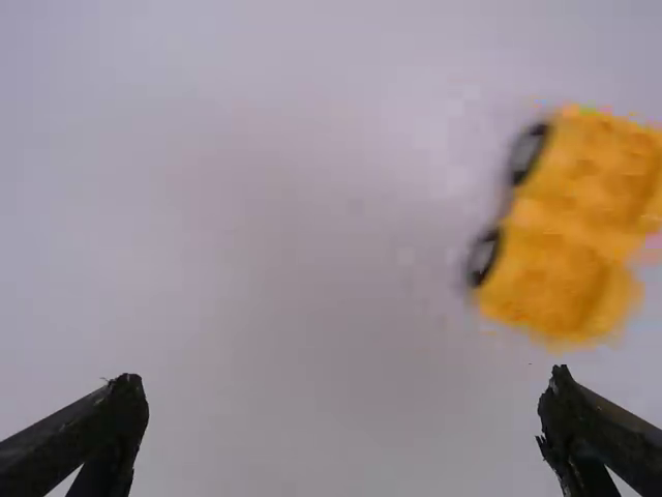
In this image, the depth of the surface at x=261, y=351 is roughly 20.5 centimetres.
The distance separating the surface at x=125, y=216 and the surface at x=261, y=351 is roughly 9.6 centimetres.
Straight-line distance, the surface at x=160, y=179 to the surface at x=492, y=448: 21.1 centimetres.
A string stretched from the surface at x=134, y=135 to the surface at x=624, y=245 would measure 22.2 centimetres.
